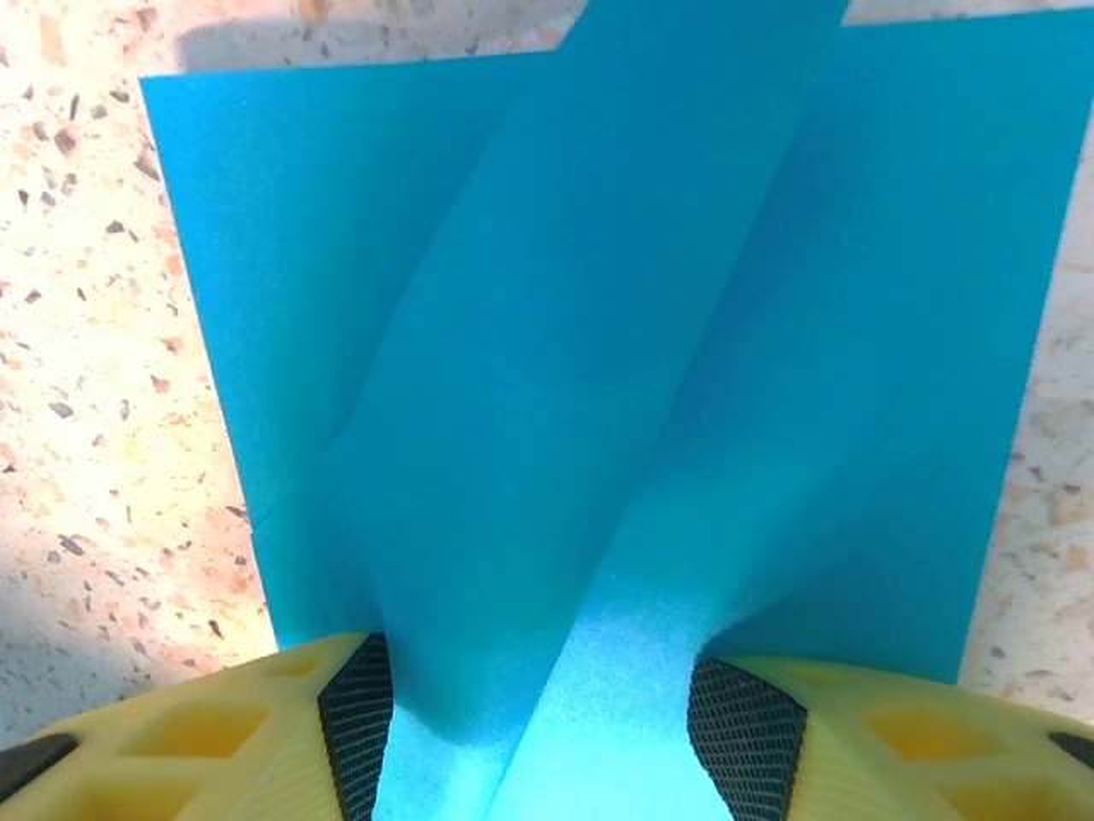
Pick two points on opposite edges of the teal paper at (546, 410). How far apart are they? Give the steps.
Real span: about 9.5 cm
Opposite edges: (225, 413), (1017, 406)
Apparent span = sqrt((1017 - 225)^2 + (413 - 406)^2) = 792 px
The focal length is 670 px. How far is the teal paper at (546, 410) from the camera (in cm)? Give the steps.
Depth = focal length * real span / apparent span = 670 * 9.5 / 792 = 8.0 cm
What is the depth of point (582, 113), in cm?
6.6
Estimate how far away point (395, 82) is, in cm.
7.0
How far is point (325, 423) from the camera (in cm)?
8.8
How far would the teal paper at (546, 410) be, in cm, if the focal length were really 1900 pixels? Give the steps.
Depth = focal length * real span / apparent span = 1900 * 9.5 / 792 = 22.8 cm
